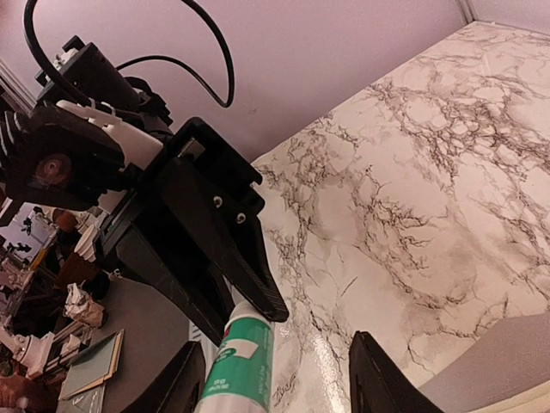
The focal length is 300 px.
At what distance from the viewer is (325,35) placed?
57.4 cm

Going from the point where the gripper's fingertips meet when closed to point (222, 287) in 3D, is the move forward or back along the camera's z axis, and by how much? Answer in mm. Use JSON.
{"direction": "forward", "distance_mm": 64}

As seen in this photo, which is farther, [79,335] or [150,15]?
[79,335]

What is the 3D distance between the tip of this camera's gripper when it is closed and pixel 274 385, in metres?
0.23

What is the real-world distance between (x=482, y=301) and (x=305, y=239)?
24.2cm

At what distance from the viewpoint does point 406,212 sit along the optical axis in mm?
324

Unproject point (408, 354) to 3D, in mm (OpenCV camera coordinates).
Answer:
(124, 132, 218)

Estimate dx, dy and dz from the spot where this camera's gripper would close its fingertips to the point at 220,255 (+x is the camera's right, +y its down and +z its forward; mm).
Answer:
(-21, -31, 29)

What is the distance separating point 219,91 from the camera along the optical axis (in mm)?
617

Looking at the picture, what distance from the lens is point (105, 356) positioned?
478 millimetres

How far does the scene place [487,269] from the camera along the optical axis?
0.715 ft

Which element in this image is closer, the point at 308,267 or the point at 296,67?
the point at 308,267

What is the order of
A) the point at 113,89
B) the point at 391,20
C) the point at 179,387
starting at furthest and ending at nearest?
the point at 391,20
the point at 113,89
the point at 179,387

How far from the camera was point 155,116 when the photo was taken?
0.24 m

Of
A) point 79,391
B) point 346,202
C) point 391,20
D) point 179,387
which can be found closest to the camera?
point 179,387

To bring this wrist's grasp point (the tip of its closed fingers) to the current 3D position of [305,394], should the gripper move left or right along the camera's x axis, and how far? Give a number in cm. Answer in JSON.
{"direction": "right", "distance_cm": 3.6}

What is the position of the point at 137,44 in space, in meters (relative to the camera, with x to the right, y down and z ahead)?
(-0.278, -0.343, 0.530)

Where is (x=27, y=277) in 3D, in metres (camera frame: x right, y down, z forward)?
(-2.378, 0.723, 2.208)

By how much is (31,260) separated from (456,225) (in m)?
3.73

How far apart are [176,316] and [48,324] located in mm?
3198

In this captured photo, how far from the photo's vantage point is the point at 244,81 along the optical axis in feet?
2.01

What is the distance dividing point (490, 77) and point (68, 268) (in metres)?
3.29

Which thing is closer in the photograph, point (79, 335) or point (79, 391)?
point (79, 391)

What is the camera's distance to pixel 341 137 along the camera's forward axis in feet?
1.70

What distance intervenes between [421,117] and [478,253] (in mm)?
264

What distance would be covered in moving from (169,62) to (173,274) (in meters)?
0.58

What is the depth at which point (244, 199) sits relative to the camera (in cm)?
17.6
